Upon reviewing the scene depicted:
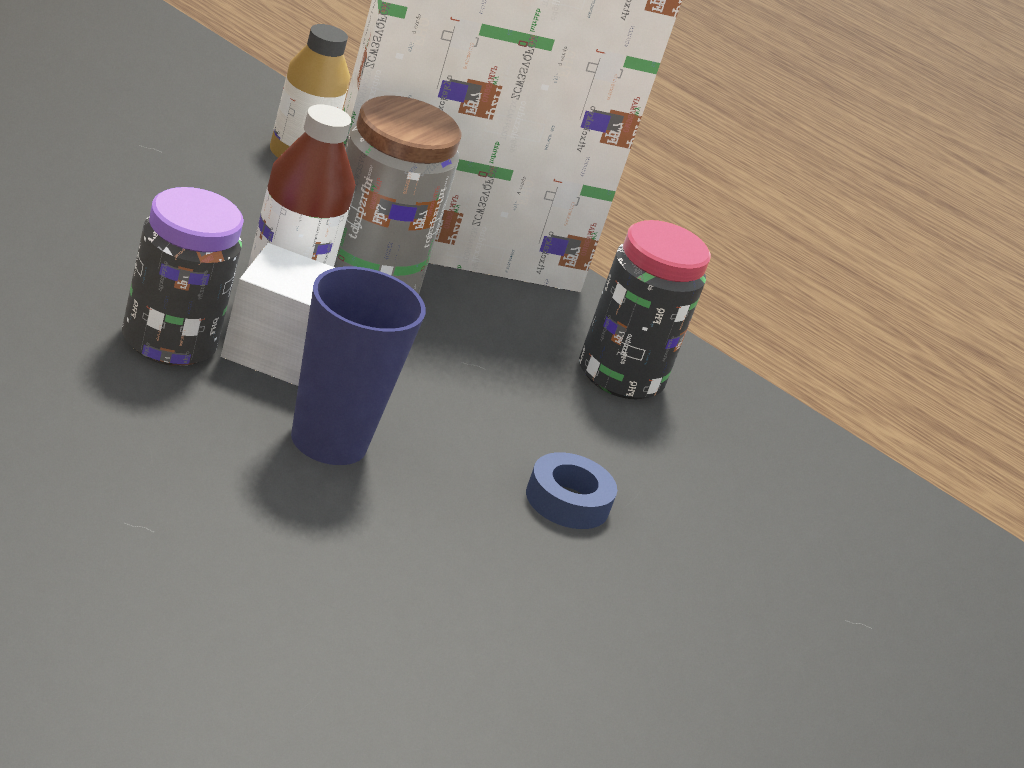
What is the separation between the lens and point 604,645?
4.159 feet

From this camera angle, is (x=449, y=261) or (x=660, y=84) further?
(x=660, y=84)

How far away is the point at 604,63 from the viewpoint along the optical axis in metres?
1.51

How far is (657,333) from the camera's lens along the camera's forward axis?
1474 millimetres

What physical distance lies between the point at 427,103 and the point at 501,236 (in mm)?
141

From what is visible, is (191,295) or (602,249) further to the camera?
(602,249)

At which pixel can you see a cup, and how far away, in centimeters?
[351, 360], 128.9 centimeters

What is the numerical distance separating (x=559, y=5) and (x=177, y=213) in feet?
1.08

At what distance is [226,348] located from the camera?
4.608 ft

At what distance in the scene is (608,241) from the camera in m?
3.46

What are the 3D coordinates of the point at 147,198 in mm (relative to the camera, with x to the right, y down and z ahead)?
(-274, -140, 1556)

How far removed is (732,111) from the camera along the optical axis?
405.6 centimetres

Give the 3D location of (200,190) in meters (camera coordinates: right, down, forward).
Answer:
(-0.207, -0.128, 1.371)

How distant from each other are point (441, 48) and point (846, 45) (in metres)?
3.17

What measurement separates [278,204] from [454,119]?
0.581 ft

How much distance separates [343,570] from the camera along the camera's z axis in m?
1.26

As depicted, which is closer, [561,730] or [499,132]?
[561,730]

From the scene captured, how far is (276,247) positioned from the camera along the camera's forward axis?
4.663ft
